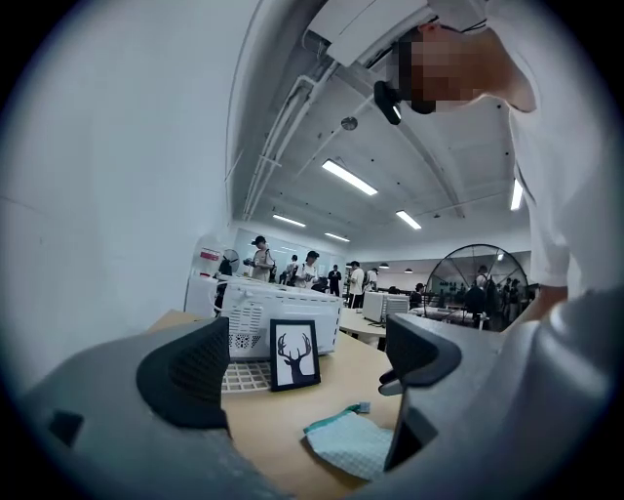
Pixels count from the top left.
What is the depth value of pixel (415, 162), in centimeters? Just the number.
253.2
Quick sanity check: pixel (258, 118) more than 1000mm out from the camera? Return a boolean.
true
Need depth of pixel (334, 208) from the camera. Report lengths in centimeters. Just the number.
542.4
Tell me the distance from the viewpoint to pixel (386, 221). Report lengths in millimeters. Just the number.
5413
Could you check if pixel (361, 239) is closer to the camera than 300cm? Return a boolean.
false
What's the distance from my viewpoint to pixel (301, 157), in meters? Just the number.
3.186
